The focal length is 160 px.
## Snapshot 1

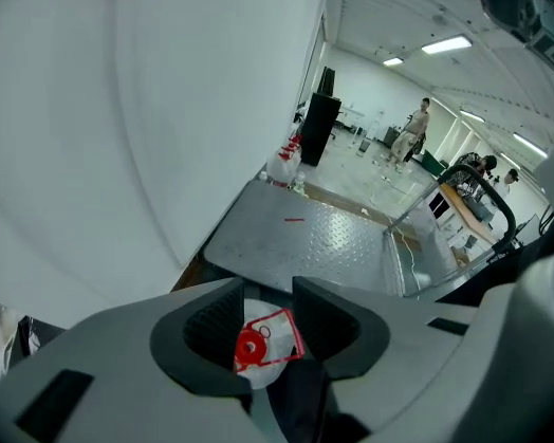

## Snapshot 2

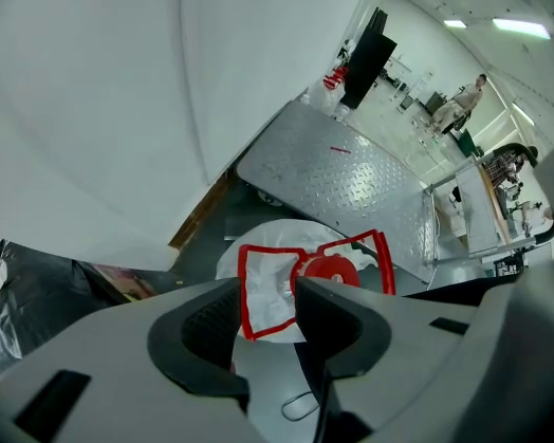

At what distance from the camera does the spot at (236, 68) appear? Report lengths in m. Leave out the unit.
0.275
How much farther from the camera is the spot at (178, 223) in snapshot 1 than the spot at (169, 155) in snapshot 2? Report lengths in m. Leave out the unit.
0.203
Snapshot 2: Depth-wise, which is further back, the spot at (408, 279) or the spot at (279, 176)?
spot at (408, 279)
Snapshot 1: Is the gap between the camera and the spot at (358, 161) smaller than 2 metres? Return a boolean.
False
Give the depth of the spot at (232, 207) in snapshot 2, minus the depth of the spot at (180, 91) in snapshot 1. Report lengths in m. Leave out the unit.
0.393
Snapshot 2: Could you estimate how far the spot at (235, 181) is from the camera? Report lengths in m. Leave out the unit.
0.677
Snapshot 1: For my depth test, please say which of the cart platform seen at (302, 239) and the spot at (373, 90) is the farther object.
spot at (373, 90)
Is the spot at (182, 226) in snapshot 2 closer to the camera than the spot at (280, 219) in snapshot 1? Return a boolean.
True
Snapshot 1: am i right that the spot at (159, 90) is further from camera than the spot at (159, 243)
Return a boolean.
False
